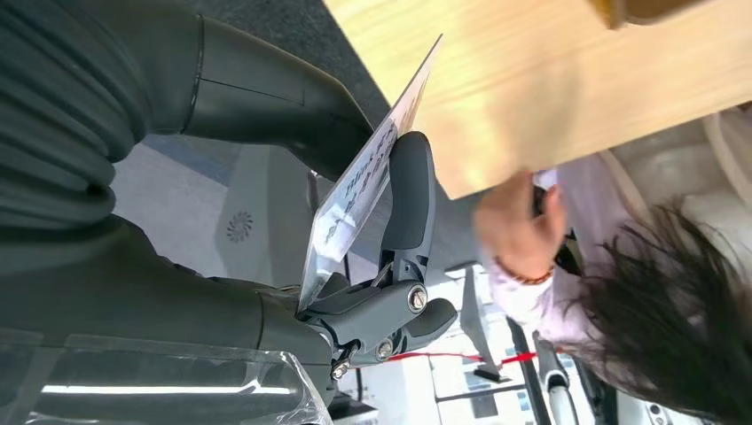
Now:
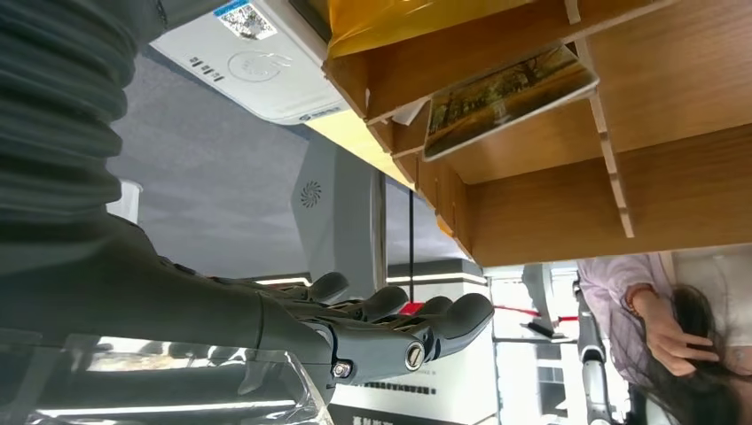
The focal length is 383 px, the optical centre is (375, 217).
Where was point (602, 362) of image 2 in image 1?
[567, 387]
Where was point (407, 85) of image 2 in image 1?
out of view
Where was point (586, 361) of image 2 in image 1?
[551, 389]
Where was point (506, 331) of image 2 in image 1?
[448, 388]
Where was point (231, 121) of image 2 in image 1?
[133, 166]
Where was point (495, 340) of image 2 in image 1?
[437, 400]
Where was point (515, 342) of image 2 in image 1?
[457, 399]
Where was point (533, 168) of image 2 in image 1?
out of view
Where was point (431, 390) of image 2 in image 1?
out of view
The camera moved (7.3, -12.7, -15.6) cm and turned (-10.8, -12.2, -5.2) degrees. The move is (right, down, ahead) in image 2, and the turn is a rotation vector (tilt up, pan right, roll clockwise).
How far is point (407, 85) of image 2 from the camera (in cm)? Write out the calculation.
Same point in image 1: out of view, so can't triangulate
Estimated depth ~ 18.1 cm
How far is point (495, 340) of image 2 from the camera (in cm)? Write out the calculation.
Same point in image 1: (437, 400)
Lens distortion: small
Without the rotation = (437, 400) rotated by (10.8, 12.2, 5.2) degrees = (504, 333)
Shift in x = 504 - 495 = 9 px, too small to triangulate
Estimated depth ~ 534.6 cm
